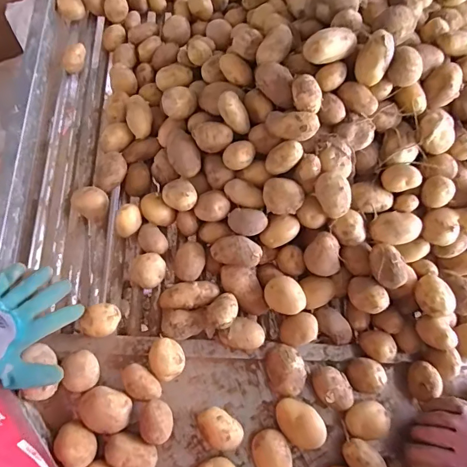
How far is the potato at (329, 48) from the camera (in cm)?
52.2
